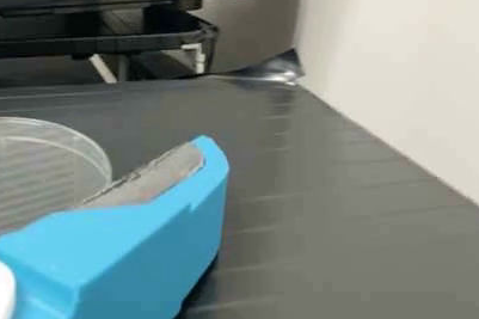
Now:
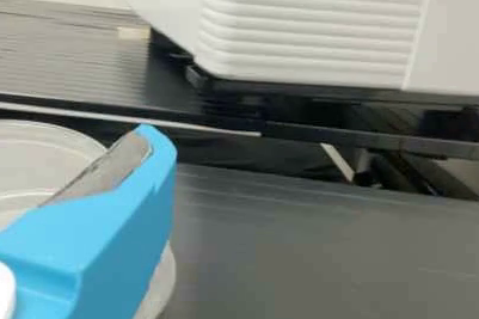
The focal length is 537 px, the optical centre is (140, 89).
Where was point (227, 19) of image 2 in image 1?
out of view
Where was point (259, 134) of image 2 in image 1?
out of view
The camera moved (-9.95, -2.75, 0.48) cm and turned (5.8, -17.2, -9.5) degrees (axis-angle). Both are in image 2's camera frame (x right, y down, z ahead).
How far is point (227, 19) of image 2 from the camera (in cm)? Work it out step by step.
Match in image 1: out of view, so can't triangulate
Estimated depth ≈ 31.5 cm
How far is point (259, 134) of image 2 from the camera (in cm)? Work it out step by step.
Match in image 1: out of view, so can't triangulate
Estimated depth ≈ 40.1 cm
